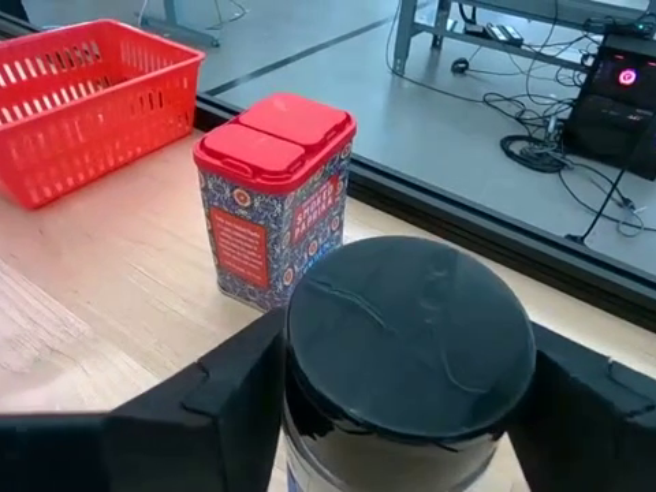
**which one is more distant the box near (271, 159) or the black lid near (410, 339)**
the box

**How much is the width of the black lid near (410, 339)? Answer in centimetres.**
4.3 centimetres

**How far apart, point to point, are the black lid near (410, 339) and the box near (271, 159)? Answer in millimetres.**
111 millimetres

